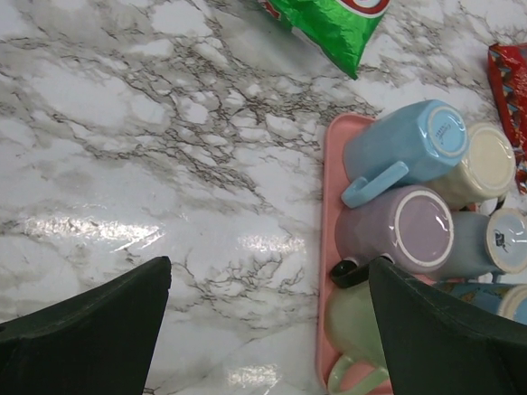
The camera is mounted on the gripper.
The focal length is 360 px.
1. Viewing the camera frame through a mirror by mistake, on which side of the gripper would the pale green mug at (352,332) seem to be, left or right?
left
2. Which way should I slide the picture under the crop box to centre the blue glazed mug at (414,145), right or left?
left
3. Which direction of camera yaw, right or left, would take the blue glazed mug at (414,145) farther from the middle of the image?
left
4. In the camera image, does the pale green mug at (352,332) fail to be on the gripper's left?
yes
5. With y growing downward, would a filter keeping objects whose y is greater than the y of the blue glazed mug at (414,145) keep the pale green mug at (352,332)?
yes
